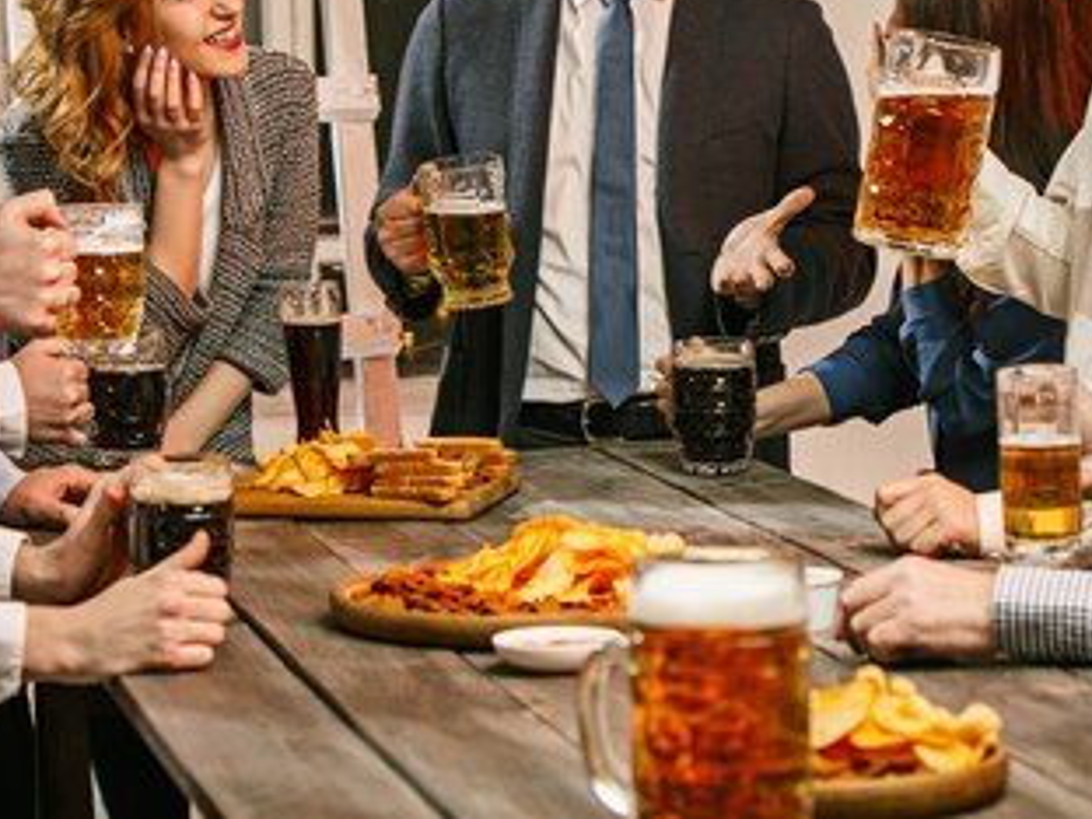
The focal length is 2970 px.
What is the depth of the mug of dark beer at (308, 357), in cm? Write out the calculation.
Edges: (306, 277), (323, 437)
Actual size ≈ 21.0 cm
Size in pixels = √((323 − 306)² + (437 − 277)²) = 161 px
Distance = focal length × actual size ÷ size in pixels = 2970 × 21.0 ÷ 161 = 387.4 cm
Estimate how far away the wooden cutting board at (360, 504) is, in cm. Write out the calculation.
Edges: (234, 509), (512, 496)
Actual size ≈ 32.8 cm
Size in pixels = √((512 − 234)² + (509 − 496)²) = 278 px
Distance = focal length × actual size ÷ size in pixels = 2970 × 32.8 ÷ 278 = 350.4 cm
